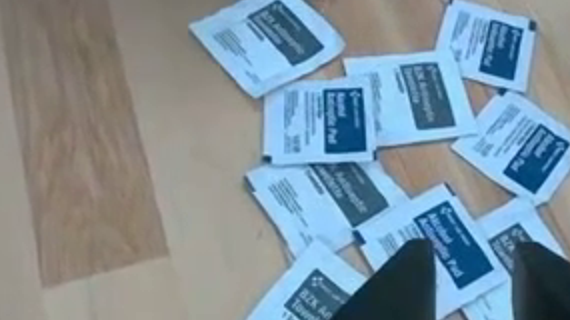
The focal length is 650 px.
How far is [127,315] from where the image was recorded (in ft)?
0.848

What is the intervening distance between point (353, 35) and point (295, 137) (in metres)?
0.068

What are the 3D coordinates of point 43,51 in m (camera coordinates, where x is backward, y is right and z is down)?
(-0.313, -0.105, -0.049)

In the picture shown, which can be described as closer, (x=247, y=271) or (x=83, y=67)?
(x=247, y=271)

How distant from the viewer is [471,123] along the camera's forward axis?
0.998 ft

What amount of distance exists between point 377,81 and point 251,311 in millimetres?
125

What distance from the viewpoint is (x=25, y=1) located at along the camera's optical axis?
12.85 inches

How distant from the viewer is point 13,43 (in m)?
0.314

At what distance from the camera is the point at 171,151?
292 mm

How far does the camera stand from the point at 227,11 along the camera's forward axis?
328mm

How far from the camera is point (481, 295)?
0.262 m

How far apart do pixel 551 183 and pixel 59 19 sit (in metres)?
0.241

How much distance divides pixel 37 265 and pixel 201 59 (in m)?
0.113

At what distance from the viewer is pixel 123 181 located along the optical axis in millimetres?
284

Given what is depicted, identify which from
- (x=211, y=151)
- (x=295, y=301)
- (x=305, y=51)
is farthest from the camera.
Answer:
(x=305, y=51)

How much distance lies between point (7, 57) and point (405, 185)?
0.183 metres

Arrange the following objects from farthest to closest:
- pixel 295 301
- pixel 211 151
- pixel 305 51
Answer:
pixel 305 51, pixel 211 151, pixel 295 301

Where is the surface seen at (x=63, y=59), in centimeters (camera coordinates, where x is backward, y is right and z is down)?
(-31.2, -9.6, -4.5)

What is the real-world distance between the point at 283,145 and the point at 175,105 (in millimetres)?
51

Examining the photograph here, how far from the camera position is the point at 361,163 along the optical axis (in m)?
0.290

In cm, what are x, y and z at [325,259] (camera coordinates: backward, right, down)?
(-26.9, 1.7, 4.0)

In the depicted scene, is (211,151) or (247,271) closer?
(247,271)

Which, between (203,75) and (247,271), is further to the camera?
(203,75)
